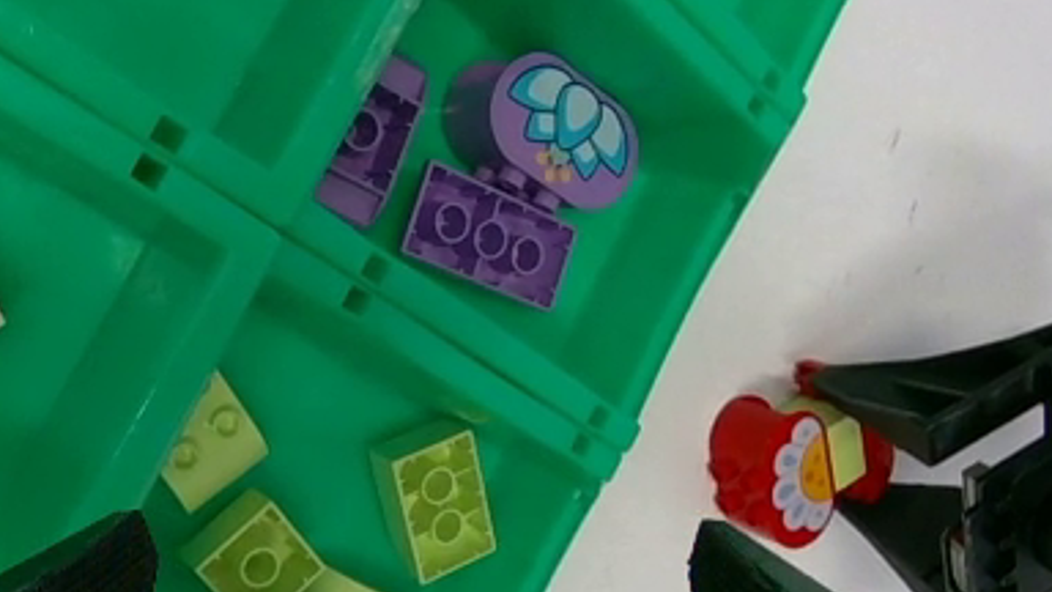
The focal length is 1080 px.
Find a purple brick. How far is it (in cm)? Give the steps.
Position in the image: (472, 228)
Edges: (472, 278), (506, 195)
Size in the image = √((506 - 472)² + (278 - 195)²) = 90 px
True size ≈ 3.0 cm
Distance from the camera = focal length × true size / size in the image = 1080 × 3.0 / 90 = 36.0 cm
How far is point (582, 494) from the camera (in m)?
0.372
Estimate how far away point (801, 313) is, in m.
0.475
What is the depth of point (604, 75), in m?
0.356
